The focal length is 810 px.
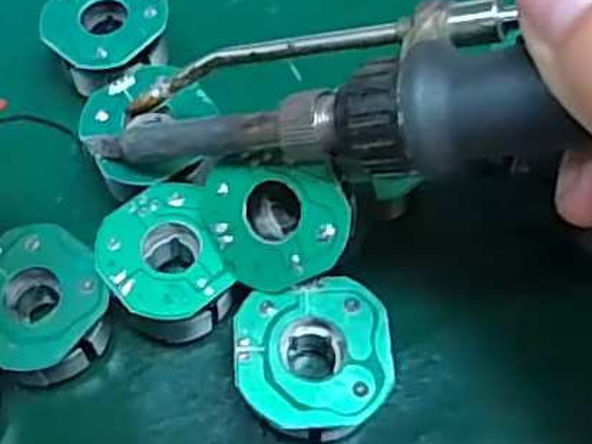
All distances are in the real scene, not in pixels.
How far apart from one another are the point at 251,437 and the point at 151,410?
0.02 metres

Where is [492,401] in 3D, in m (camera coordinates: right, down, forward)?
(0.041, 0.038, 0.182)

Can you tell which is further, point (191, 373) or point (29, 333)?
point (191, 373)

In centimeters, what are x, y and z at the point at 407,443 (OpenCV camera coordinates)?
(2.2, 4.5, 17.5)

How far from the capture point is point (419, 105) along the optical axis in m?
0.13

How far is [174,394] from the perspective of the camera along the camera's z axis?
18.0 centimetres

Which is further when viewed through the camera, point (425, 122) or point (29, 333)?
point (29, 333)

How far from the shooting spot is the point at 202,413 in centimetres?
17.8

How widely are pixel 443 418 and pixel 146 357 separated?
0.214ft

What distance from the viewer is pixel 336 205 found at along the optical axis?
0.519 feet

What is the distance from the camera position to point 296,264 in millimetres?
162

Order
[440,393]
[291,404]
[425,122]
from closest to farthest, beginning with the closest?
[425,122] < [291,404] < [440,393]

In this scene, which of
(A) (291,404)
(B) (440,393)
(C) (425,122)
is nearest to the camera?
(C) (425,122)

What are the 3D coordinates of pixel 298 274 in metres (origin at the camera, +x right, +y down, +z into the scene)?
(0.000, 0.010, 0.162)

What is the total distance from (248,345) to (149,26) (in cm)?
8.6

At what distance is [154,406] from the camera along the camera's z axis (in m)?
0.18

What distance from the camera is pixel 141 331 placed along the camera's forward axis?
18.5cm

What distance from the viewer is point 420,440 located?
175 mm

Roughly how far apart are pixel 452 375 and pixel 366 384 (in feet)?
0.10

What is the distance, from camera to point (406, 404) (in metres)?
0.18

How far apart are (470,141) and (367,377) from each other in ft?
0.18

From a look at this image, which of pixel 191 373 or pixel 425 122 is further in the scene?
pixel 191 373

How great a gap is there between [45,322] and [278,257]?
0.05m
